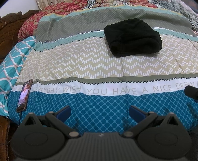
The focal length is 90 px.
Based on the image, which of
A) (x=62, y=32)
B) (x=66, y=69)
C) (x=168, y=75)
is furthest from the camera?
(x=62, y=32)

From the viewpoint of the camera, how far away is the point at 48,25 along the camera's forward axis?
462 millimetres

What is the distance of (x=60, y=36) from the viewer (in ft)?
1.36

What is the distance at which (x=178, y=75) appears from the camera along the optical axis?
0.639ft

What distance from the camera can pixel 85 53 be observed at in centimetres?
30.5

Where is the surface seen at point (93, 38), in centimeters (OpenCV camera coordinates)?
(-2.4, -17.1, 35.2)

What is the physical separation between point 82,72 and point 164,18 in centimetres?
55.6

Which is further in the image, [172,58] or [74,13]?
[74,13]

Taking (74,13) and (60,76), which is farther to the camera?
(74,13)

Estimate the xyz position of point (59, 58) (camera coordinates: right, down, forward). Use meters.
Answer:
(-0.148, -0.084, 0.321)

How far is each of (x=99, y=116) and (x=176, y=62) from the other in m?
0.29

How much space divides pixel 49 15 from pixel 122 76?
0.72 meters

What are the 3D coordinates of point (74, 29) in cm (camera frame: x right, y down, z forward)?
(-12.4, -25.5, 40.0)

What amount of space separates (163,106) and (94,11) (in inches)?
18.93

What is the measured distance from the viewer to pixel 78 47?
0.33 meters

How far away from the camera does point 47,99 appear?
248mm

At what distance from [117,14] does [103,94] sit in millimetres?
385

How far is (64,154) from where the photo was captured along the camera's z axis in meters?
0.04

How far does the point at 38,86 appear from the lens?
0.942 ft

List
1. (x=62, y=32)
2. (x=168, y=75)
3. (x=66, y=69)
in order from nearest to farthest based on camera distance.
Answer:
(x=168, y=75), (x=66, y=69), (x=62, y=32)

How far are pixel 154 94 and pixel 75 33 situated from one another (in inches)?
16.04

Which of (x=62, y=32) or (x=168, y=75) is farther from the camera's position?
(x=62, y=32)

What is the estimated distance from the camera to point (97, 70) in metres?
0.25
